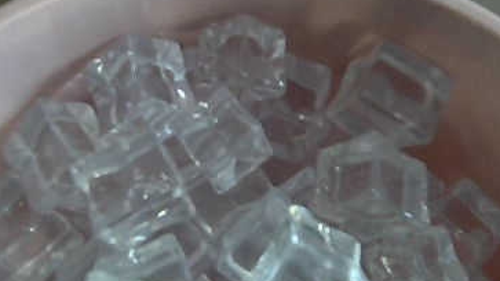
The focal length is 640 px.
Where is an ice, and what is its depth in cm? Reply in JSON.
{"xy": [393, 91], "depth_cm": 16.9}
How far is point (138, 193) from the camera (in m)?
0.169
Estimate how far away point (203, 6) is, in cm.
15.5
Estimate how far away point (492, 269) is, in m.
0.191
